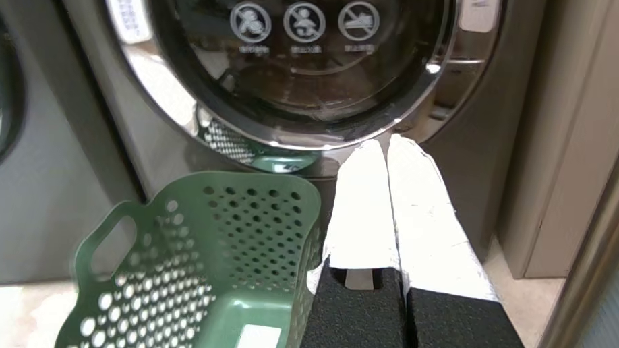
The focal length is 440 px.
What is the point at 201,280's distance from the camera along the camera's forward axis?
856 millimetres

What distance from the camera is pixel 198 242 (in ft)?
2.72

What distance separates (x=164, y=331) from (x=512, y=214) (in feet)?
2.22

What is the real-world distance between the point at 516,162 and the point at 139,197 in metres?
0.73

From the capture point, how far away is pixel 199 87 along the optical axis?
0.67m

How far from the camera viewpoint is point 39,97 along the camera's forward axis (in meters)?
0.74

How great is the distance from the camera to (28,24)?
67.5 cm

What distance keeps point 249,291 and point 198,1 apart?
0.56 metres

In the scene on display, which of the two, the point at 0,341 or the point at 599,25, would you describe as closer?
the point at 599,25

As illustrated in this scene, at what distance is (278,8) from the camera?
0.59 meters

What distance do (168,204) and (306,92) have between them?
300 millimetres

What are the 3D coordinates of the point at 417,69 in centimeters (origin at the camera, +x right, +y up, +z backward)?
(15.8, 15.3, -63.5)

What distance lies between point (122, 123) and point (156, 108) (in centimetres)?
9.5

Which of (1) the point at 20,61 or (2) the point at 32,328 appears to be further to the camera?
(2) the point at 32,328

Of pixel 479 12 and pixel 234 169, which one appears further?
pixel 234 169

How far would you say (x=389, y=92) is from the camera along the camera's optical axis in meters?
0.66

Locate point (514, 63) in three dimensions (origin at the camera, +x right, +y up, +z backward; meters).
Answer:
(0.299, 0.162, -0.621)

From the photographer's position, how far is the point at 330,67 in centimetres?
64.0

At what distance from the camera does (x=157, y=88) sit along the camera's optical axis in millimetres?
677

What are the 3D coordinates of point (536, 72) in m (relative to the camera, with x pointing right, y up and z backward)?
(0.363, 0.163, -0.677)

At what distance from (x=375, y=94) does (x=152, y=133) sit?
0.37 meters
